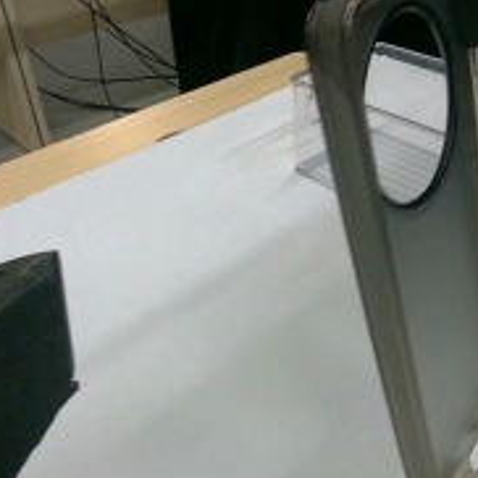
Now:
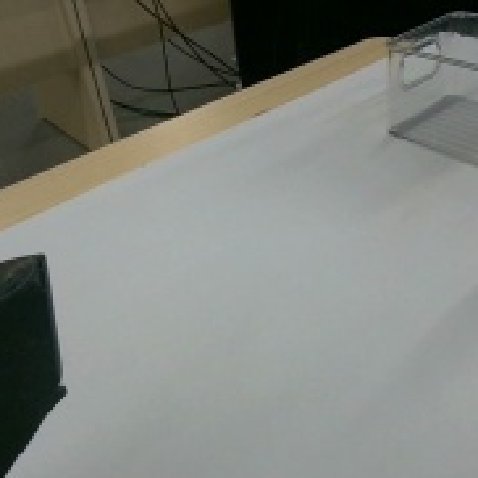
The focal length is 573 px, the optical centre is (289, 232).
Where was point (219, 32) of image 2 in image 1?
[157, 24]
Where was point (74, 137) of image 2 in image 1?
[1, 128]
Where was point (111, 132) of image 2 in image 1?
[39, 126]
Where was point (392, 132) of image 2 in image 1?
[298, 169]
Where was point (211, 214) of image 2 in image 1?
[86, 262]
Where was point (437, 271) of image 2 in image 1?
[323, 343]
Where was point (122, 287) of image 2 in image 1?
out of view
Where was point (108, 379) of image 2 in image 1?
out of view
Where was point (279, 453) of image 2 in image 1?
out of view
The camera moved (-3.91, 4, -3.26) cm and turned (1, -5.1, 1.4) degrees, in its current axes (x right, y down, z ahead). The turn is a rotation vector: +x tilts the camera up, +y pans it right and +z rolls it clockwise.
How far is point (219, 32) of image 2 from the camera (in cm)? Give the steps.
Match in image 1: (157, 24)
Lens distortion: small
With the camera's turn undone = (157, 24) rotated by (-1, 5.1, -1.4) degrees = (206, 41)
Parallax in x = 206 − 219 = -13 px
Pixels from centre = 206 − 289 = -83 px
Depth = (focal length × move right − pixels from centre × move ahead) / parallax = (573 × (-3.91) − (-83) × (-3.26)) / (-13) = (-2240.43 − 270.58) / (-13) = -2511.01 / (-13) = 193.2 cm
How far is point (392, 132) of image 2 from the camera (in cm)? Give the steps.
Match in image 1: (298, 169)
Lens distortion: small
With the camera's turn undone = (298, 169) rotated by (-1, 5.1, -1.4) degrees = (348, 178)
Parallax in y = 178 − 132 = 46 px
Pixels from centre = 178 − 232 = -54 px
Depth = (focal length × move down − pixels from centre × move ahead) / parallax = (573 × 4 − (-54) × (-3.26)) / 46 = (2292 − 176.04) / 46 = 2115.96 / 46 = 46.0 cm
